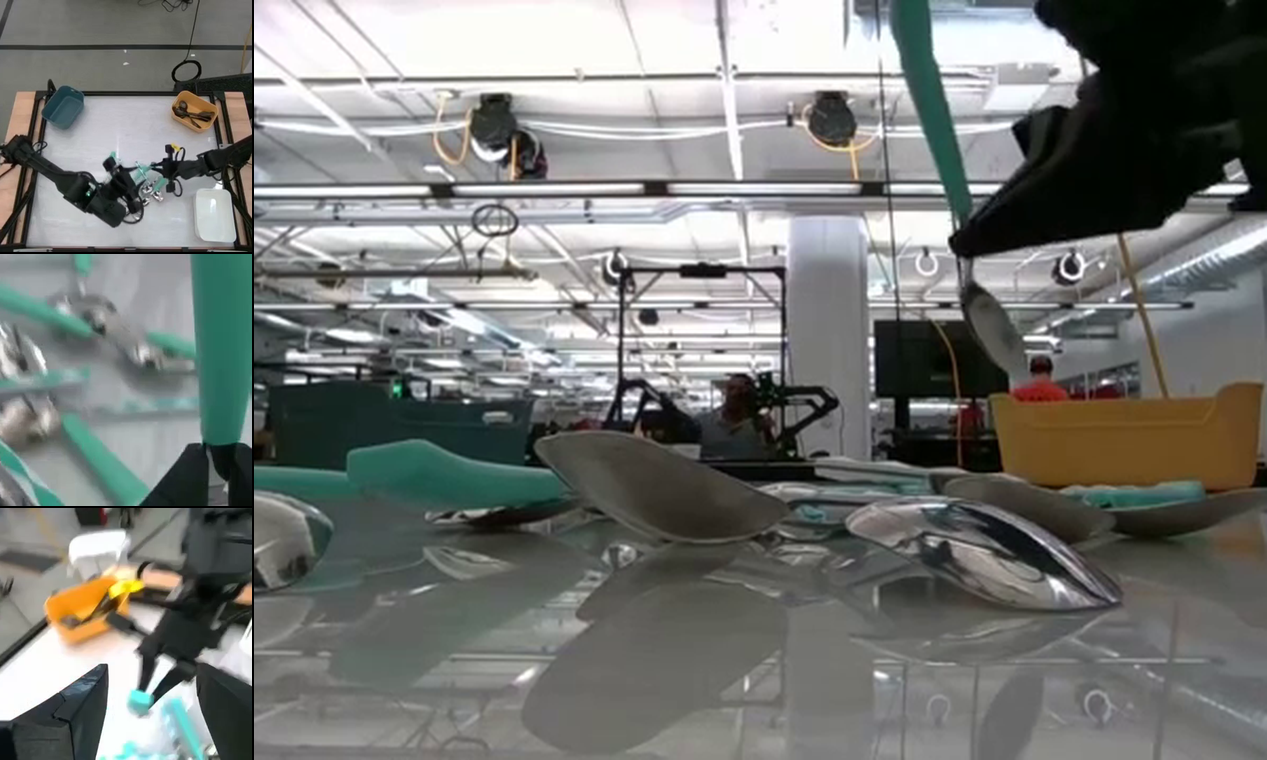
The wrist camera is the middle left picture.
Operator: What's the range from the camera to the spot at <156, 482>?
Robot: 0.229 meters
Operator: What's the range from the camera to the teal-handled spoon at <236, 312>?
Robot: 0.066 meters
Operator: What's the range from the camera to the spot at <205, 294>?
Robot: 0.066 meters
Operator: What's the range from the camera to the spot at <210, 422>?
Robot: 0.087 meters
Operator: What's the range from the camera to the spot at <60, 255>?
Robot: 0.362 meters
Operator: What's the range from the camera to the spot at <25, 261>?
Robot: 0.344 meters
